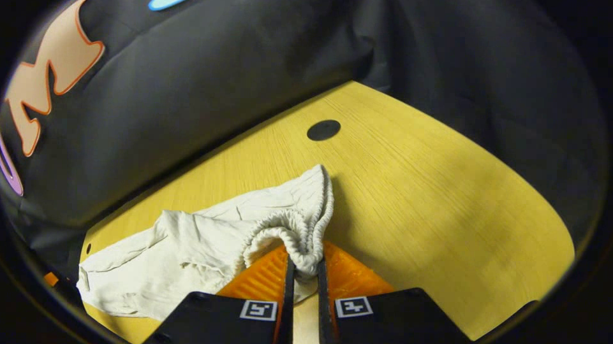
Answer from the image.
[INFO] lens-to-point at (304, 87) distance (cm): 34.6
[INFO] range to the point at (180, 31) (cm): 17.1
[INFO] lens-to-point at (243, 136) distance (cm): 35.7
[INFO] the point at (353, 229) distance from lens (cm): 18.3
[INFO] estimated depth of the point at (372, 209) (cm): 19.0
